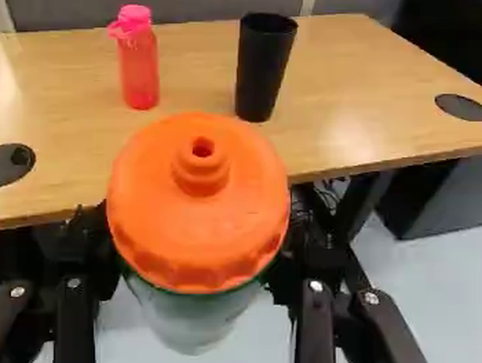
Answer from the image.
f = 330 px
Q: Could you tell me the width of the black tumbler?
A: 7.6 centimetres.
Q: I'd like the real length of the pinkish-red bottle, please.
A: 18.2 centimetres.
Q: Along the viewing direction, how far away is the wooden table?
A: 55.5 centimetres.
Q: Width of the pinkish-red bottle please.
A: 7.0 centimetres.
